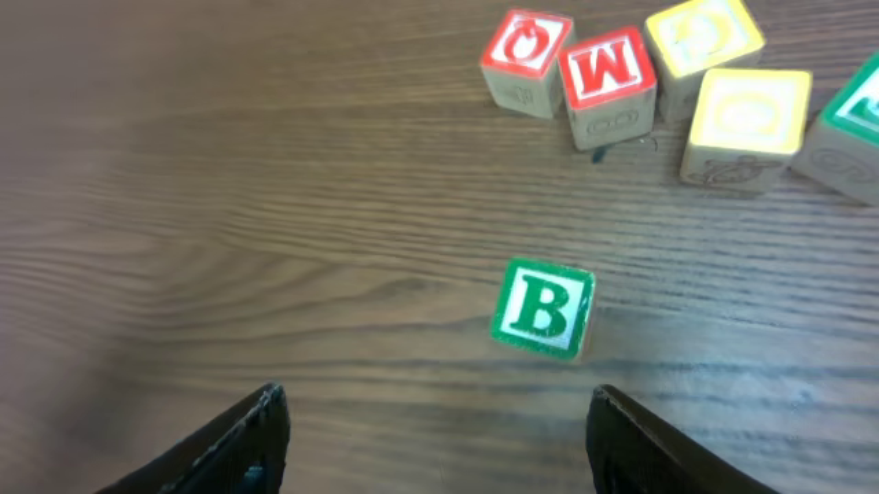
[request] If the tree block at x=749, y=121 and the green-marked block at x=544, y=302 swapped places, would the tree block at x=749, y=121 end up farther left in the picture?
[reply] yes
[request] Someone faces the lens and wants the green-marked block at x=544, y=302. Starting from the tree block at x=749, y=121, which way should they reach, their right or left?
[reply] right
